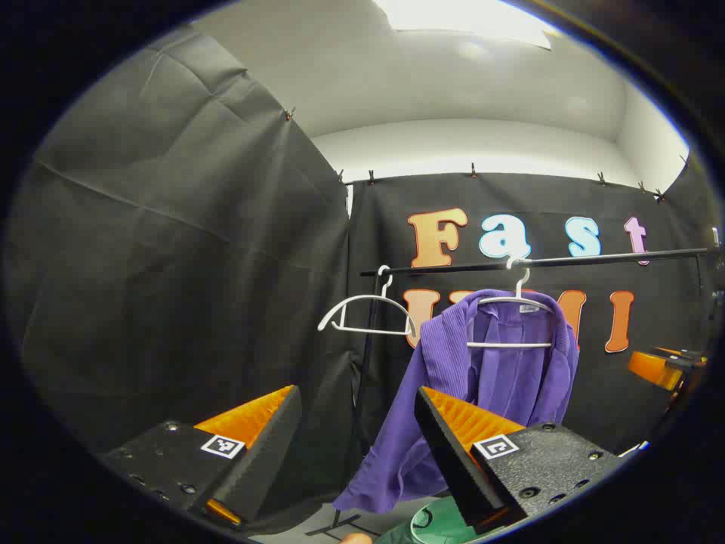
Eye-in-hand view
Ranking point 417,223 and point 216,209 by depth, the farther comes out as point 417,223.
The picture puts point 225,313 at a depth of 20 in.
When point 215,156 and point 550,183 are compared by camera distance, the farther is point 550,183.
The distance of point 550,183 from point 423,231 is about 24 in.
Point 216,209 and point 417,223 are 27 in apart.
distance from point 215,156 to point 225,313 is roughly 18 in
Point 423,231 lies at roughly 34 in from the camera.
